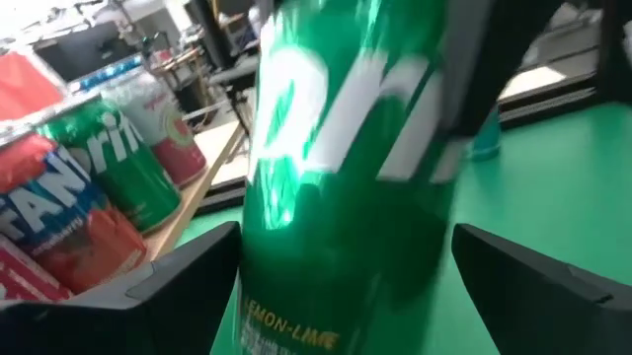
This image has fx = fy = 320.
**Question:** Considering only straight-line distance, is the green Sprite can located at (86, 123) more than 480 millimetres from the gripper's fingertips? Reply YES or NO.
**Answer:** NO

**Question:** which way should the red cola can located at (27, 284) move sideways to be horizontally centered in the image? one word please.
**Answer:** right

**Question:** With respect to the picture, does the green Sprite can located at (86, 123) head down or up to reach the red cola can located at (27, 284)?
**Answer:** down

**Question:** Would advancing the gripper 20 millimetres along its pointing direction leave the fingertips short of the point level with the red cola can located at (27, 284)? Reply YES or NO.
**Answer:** YES

